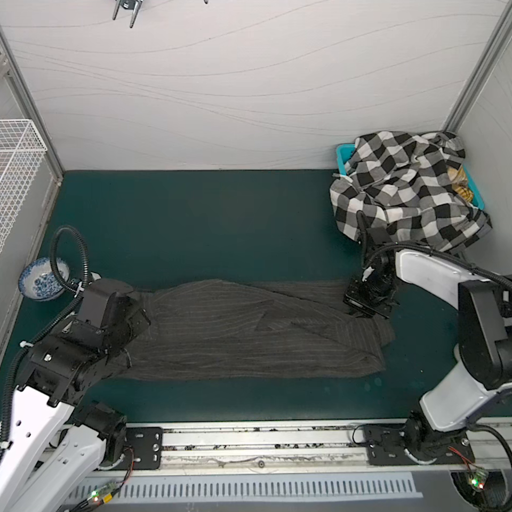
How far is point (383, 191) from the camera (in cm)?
105.4
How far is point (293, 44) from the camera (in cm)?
95.5
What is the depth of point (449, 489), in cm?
71.4
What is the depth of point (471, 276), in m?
0.541
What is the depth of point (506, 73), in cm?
94.7
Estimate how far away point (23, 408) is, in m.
0.459
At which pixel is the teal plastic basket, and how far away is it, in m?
(344, 153), 1.168 m
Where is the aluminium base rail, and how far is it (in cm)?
(267, 448), 76.3 cm
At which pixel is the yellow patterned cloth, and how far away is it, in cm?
(455, 175), 108.2 cm
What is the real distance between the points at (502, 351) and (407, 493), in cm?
41.8
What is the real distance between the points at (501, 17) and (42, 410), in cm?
119.3
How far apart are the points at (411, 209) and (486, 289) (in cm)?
54.3
